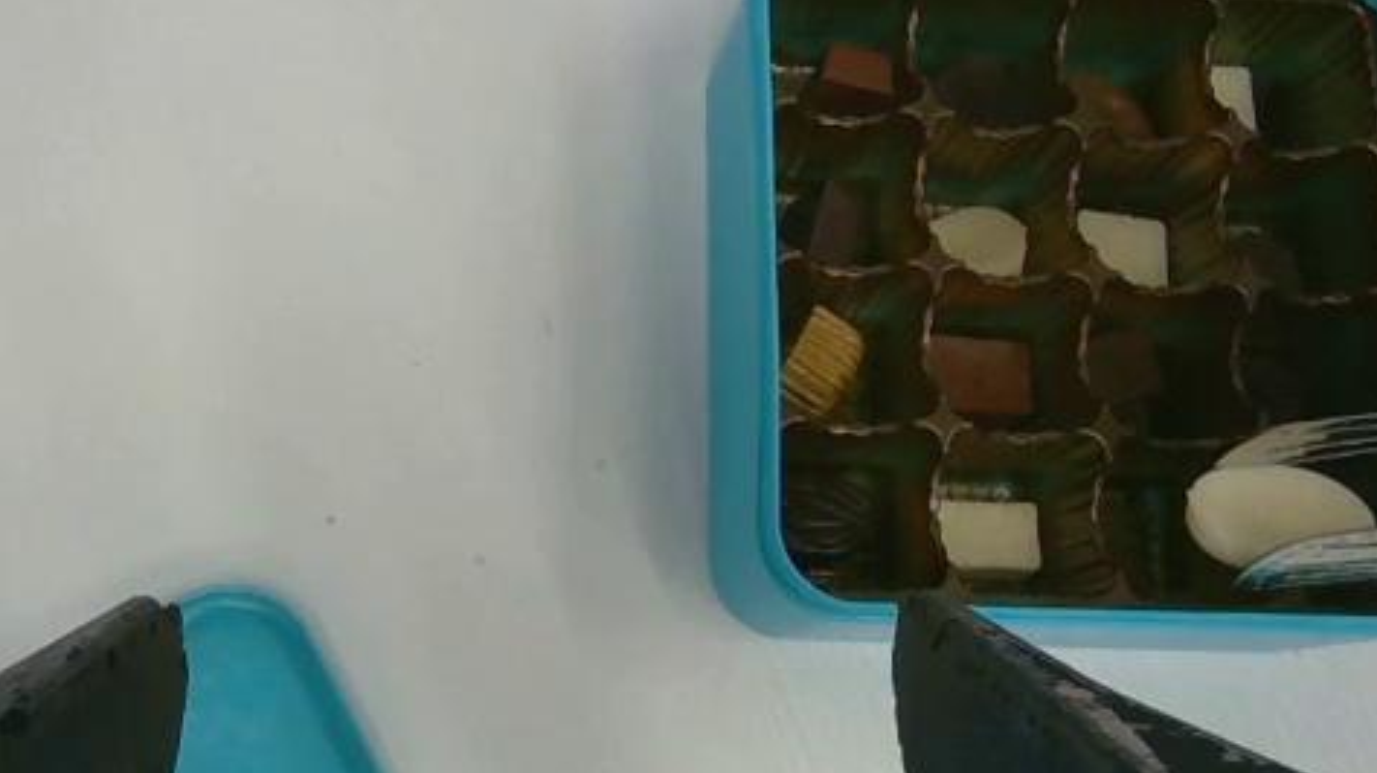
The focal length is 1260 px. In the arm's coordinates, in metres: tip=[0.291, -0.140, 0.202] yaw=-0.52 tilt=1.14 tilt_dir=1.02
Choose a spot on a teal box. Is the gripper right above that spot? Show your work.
Teal box: pixel (1323, 335)
Where the gripper would land: (497, 719)
Gap right in the picture ≈ 0.223 m
Gap up in the picture ≈ 0.099 m
Picture right, in the arm's axes = (cos(yaw), sin(yaw)) = (cos(-0.52), sin(-0.52)) = (0.868, -0.497)
Picture up, in the arm's axes = (-sin(yaw), cos(yaw)) = (0.497, 0.868)
Move = gap right × picture right + gap up × picture up = 0.223 × (0.868, -0.497) + 0.099 × (0.497, 0.868) = (0.243, -0.025) m
Goal = tip + move = (0.291, -0.140) + (0.243, -0.025) = (0.534, -0.165) m
Distance to move = √(0.243² + (-0.025)²) = 0.244 m
Lined up (within 0.02 m)? 0.244 ≥ 0.02, so no
